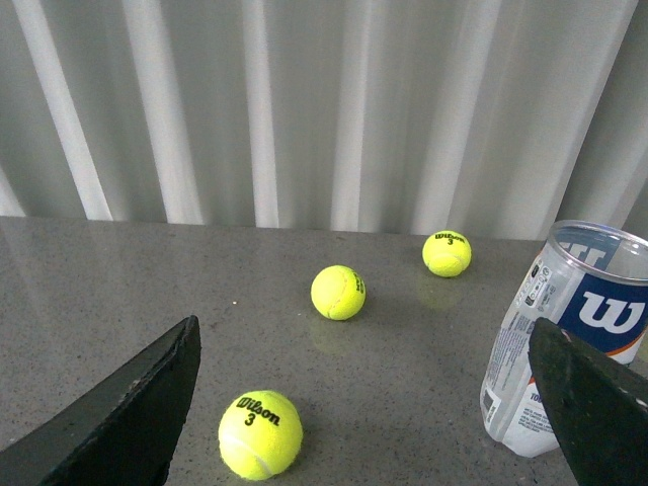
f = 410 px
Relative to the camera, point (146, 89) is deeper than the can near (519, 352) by twenty-five centimetres.
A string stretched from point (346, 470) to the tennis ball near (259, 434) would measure nine centimetres.
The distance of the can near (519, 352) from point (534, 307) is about five centimetres.
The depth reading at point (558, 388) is nine centimetres.
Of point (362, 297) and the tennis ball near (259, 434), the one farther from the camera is point (362, 297).
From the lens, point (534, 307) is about twenty-nine centimetres away.
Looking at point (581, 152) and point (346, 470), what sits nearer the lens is point (346, 470).
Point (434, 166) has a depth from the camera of sixty-five centimetres.
